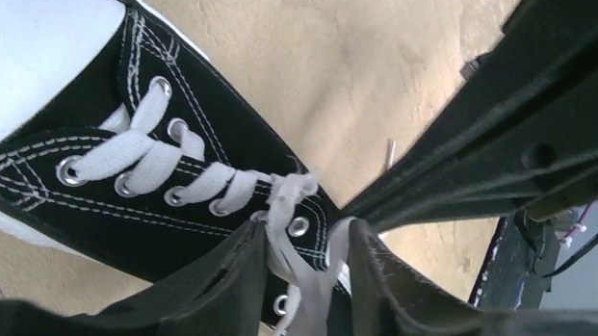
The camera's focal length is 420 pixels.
(1) Would you say the white rubber toe cap @ (2, 40) is less than 5 cm from the gripper's fingertips? (yes/no)
Solution: no
